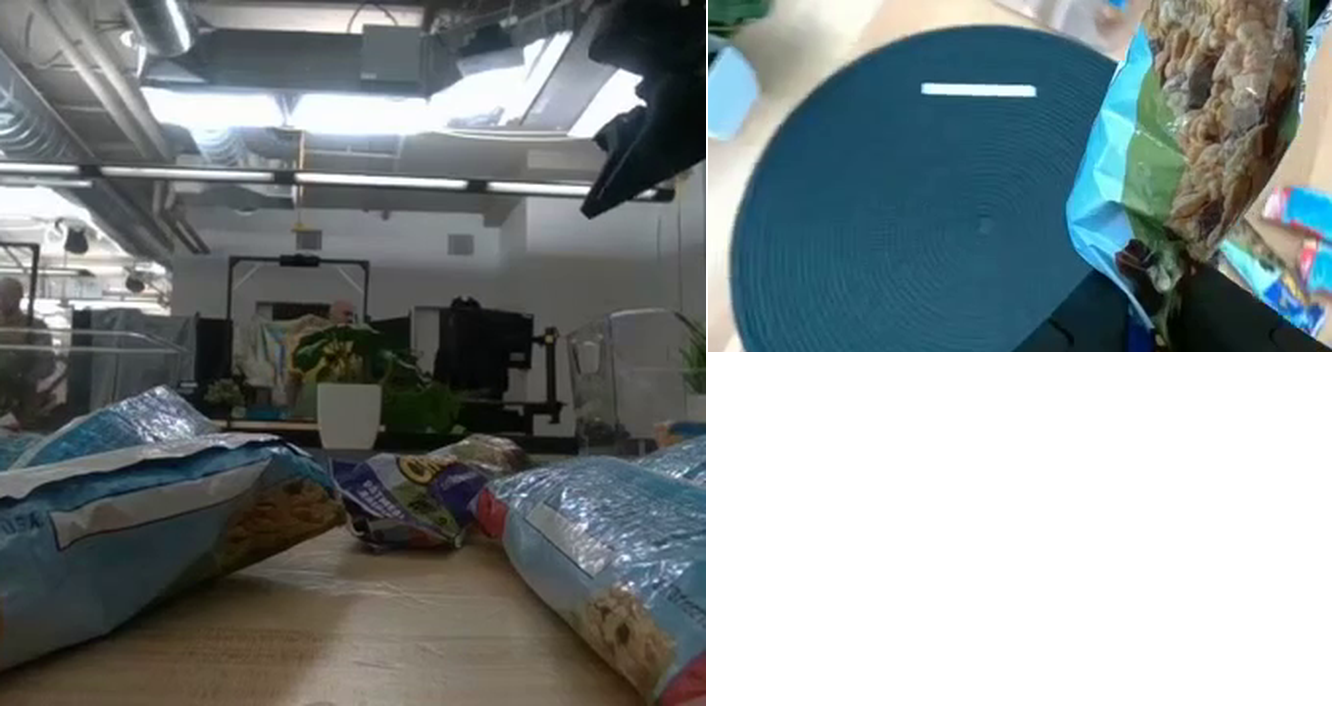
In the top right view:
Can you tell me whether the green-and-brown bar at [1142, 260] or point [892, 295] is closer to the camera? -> From the camera's viewpoint, the closer of the green-and-brown bar at [1142, 260] and point [892, 295] is the green-and-brown bar at [1142, 260].
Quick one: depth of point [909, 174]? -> From the look of it, point [909, 174] is 17.3 inches from the camera.
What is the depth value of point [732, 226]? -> The distance between the lens and point [732, 226] is 16.6 inches.
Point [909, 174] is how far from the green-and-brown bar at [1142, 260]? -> The actual distance between the green-and-brown bar at [1142, 260] and point [909, 174] is close to 14.7 inches.
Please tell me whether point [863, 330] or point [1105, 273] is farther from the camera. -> For point [863, 330] versus point [1105, 273], the deeper object is point [863, 330].
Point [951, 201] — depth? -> The camera is separated from point [951, 201] by 16.9 inches.
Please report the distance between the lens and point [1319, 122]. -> Measured from the camera, point [1319, 122] is 17.6 inches away.
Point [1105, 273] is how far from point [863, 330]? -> In the real scene, point [863, 330] and point [1105, 273] are separated by 13.7 inches, point to point.
